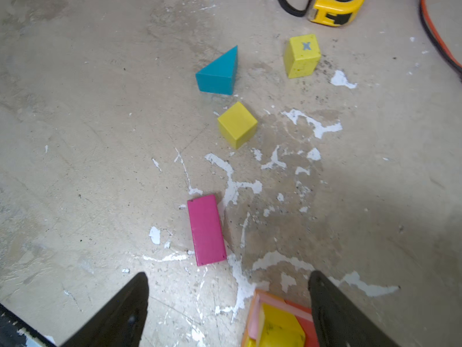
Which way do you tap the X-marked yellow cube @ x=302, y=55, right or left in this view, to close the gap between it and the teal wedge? left
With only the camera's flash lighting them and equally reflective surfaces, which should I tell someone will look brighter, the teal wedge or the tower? the tower
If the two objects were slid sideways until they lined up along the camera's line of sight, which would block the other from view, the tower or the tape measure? the tower
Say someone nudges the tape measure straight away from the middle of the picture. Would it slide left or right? right
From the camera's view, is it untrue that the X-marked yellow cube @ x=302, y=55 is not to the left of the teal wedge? no
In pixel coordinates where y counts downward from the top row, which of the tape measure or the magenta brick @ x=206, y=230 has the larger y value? the magenta brick
